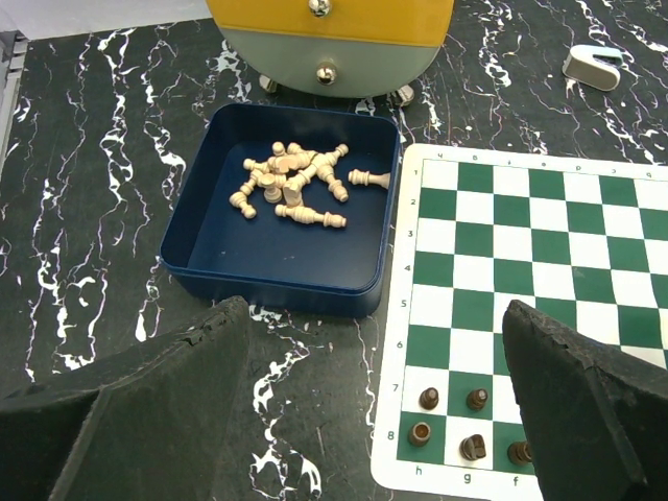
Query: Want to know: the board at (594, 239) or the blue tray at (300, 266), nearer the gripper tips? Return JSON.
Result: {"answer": "blue tray"}
